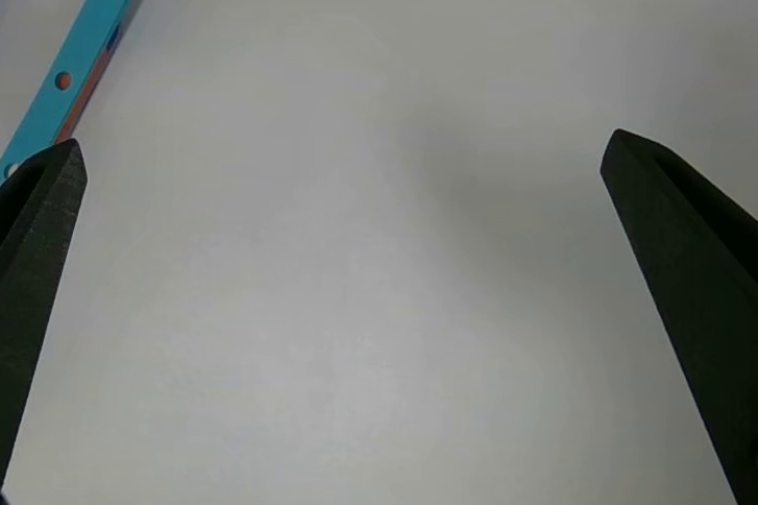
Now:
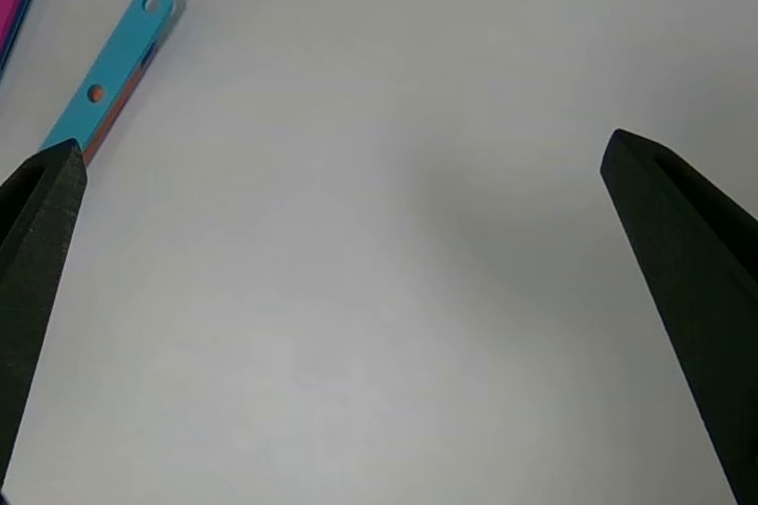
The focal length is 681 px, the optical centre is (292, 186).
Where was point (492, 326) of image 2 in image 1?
[468, 287]
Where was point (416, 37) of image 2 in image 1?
[378, 1]
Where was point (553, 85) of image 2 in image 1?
[517, 40]
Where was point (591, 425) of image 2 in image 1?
[571, 379]
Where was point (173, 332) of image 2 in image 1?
[154, 313]
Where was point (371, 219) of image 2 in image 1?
[343, 188]
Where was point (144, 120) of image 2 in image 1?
[114, 104]
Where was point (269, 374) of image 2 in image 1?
[251, 348]
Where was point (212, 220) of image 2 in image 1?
[186, 200]
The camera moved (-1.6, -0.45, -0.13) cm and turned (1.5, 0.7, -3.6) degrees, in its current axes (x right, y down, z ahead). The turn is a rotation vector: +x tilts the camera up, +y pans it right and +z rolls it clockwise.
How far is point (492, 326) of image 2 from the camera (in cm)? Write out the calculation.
In image 1: (468, 287)
Lens distortion: small
With the camera's turn undone = (468, 287) rotated by (-1.5, -0.7, 3.6) degrees = (453, 316)
Shift in x = 453 - 492 = -39 px
Pixels from centre = 453 - 292 = 161 px
Depth = (focal length * move right - pixels from centre * move ahead) / shift = (681 * (-1.6) - 161 * (-0.13)) / (-39) = (-1089.6 - (-20.93)) / (-39) = -1068.67 / (-39) = 27.4 cm
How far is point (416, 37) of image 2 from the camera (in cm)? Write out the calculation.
In image 1: (378, 1)
Lens distortion: small
With the camera's turn undone = (378, 1) rotated by (-1.5, -0.7, 3.6) degrees = (380, 26)
Shift in x = 380 - 416 = -36 px
Pixels from centre = 380 - 292 = 88 px
Depth = (focal length * move right - pixels from centre * move ahead) / shift = (681 * (-1.6) - 88 * (-0.13)) / (-36) = (-1089.6 - (-11.44)) / (-36) = -1078.16 / (-36) = 29.9 cm
